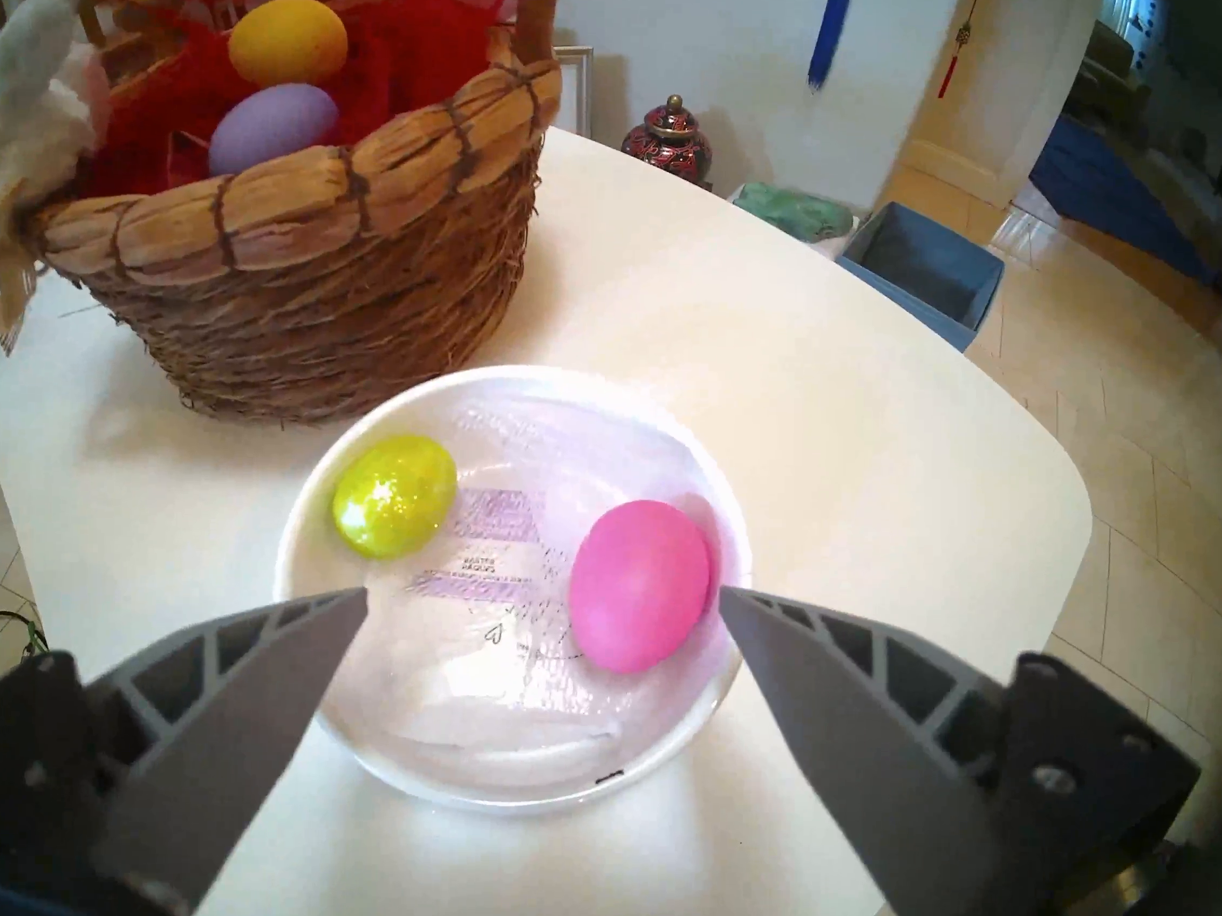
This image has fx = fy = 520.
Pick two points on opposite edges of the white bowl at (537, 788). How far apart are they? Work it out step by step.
Real span ≈ 13.6 cm
Edge pixels: (454, 374), (588, 800)
Span in pixels = sqrt((588 - 454)^2 + (800 - 374)^2) = 447 px
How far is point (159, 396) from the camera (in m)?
0.254
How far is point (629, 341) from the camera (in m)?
0.273
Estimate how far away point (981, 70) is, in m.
1.526
